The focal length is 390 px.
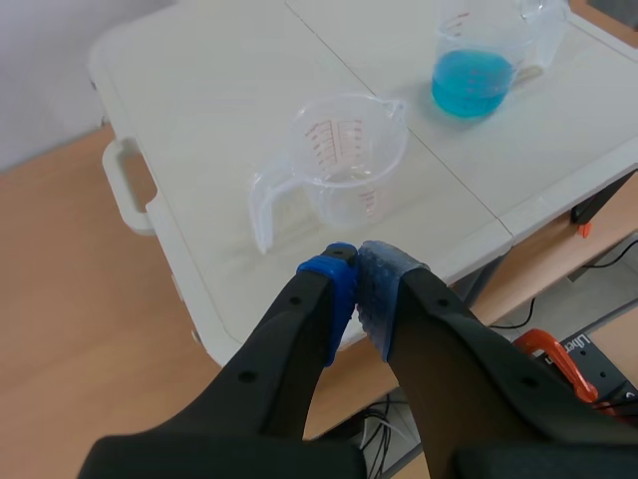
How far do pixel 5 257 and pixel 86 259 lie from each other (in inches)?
5.62

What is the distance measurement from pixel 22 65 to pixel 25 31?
2.20 inches

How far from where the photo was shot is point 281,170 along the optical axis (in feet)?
0.97

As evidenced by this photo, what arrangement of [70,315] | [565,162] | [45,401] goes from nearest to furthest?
[565,162], [45,401], [70,315]

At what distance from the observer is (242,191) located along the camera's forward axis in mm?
388

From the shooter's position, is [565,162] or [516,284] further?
[516,284]

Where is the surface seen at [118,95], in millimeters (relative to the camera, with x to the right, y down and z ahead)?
(-247, -184, 470)

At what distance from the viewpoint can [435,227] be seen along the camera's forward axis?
349mm

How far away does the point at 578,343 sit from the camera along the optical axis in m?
0.47

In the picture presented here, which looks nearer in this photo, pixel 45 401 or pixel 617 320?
pixel 617 320

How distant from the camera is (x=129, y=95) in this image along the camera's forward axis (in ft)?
1.53

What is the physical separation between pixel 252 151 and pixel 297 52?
159mm

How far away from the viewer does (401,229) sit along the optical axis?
353mm

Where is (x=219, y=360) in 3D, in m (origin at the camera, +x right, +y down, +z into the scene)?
(-0.080, 0.089, 0.307)

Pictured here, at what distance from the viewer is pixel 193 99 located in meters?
0.46

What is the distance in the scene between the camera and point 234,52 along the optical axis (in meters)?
0.49

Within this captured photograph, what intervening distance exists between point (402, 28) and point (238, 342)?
0.42m
